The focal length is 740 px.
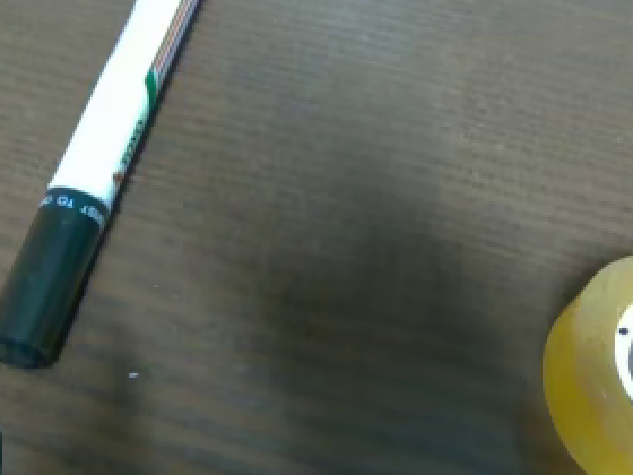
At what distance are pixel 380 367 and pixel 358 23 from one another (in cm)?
10.7

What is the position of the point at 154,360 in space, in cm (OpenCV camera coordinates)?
(-3.6, 2.7, 16.8)

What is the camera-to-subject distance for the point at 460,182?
0.196m

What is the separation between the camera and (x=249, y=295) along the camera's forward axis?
177mm

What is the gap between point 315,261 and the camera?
18.3cm

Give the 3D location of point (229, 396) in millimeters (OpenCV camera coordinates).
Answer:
(-19, 35, 166)

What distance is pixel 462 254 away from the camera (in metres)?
0.187

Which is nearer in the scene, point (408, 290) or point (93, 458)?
point (93, 458)

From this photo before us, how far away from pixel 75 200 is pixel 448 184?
0.311 ft

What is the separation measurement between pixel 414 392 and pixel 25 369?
0.086 m

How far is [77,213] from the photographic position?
172 mm

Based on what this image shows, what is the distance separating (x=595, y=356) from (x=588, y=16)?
0.405 ft

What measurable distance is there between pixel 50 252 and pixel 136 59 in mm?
58

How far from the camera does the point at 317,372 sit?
17.0cm

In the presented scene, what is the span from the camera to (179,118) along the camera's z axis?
7.85 inches

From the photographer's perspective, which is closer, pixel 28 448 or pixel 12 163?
pixel 28 448

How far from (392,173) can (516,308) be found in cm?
4.8

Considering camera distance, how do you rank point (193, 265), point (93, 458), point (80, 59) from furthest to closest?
point (80, 59) → point (193, 265) → point (93, 458)

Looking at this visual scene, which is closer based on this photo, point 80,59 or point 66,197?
point 66,197

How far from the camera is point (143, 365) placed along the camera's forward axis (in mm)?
168

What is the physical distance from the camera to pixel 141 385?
165mm

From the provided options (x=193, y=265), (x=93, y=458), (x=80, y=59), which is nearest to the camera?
(x=93, y=458)

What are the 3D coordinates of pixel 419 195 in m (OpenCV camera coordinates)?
(0.027, -0.011, 0.194)
